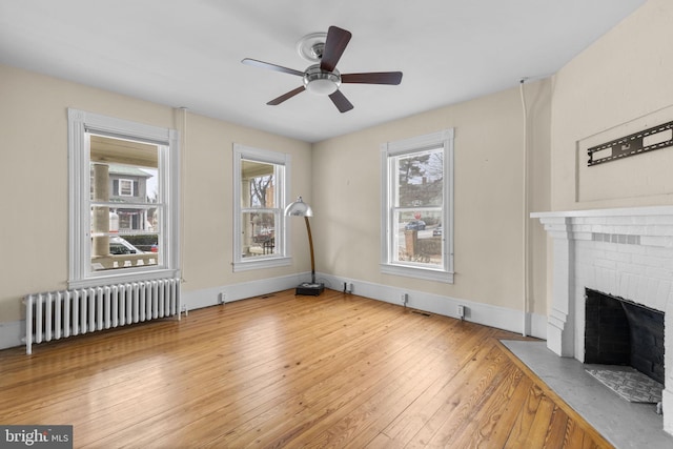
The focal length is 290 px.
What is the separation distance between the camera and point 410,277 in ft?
13.6

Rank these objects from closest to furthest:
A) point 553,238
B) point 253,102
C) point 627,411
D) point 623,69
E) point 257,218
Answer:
point 627,411 < point 623,69 < point 553,238 < point 253,102 < point 257,218

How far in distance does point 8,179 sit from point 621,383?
554cm

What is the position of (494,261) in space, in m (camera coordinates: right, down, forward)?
(1.85, 0.43, 3.38)

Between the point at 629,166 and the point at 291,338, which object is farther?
the point at 291,338

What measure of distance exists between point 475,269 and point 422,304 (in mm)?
885

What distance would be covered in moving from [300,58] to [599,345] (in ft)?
11.8

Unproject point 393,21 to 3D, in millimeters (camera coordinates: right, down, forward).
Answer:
(423, -1497, 2139)

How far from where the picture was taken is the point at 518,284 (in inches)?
126

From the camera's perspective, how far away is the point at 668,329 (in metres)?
1.79

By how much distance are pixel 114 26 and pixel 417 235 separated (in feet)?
12.8

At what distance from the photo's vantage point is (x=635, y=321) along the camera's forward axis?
2.30 m

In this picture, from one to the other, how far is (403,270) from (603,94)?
2.81 metres

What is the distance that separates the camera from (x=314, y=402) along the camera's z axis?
1995mm

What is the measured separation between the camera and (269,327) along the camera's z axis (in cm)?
340

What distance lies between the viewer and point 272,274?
498cm

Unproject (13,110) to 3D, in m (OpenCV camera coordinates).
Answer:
(-3.13, -1.10, 2.80)

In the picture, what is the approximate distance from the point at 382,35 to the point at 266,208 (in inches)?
130

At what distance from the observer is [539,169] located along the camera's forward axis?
10.0 ft

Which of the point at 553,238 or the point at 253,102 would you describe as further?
the point at 253,102

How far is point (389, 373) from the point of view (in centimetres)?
238

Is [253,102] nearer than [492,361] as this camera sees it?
No

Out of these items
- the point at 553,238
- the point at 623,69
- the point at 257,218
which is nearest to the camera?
the point at 623,69
